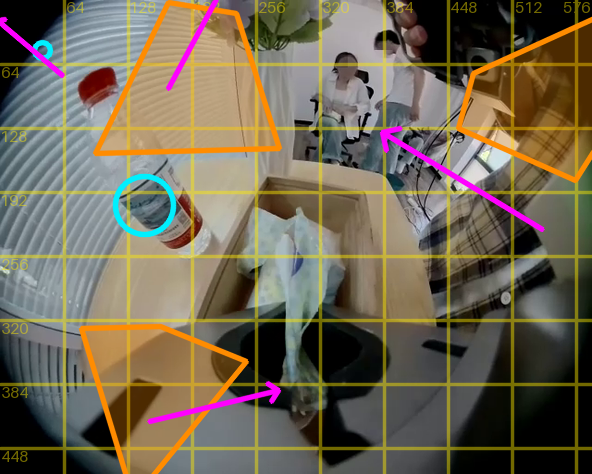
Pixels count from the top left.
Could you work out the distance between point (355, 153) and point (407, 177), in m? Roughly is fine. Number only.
0.8

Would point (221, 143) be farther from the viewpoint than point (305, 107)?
No.

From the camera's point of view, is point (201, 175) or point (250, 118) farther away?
point (201, 175)

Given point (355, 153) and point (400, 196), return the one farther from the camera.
point (355, 153)

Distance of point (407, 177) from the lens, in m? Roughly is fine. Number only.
1.6

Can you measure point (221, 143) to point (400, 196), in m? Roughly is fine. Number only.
1.8

